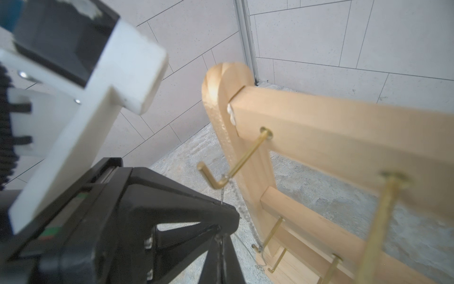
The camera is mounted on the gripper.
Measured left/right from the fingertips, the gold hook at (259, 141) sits 0.016m to the right.
